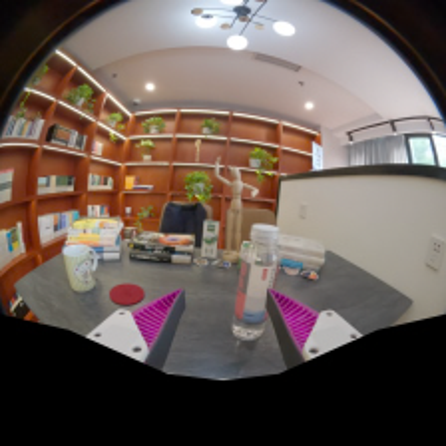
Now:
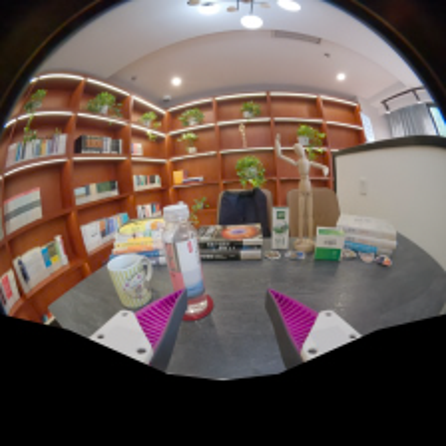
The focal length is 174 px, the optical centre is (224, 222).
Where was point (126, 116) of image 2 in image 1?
[96, 113]
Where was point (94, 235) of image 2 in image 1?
[48, 228]
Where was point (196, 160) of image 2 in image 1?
[149, 168]
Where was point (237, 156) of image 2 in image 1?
[188, 170]
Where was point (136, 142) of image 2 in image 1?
[98, 141]
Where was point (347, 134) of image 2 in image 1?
[301, 160]
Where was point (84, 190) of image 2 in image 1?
[46, 180]
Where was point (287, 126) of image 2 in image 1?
[242, 147]
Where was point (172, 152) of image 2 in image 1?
[128, 156]
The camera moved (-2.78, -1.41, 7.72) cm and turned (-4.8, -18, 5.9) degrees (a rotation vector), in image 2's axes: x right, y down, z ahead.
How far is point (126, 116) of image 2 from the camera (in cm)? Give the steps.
In image 1: (96, 113)
Lens distortion: too large to triangulate
Depth by eye: about 150.7 cm
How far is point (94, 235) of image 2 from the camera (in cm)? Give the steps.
In image 1: (48, 228)
Lens distortion: too large to triangulate
Depth by eye: about 127.3 cm
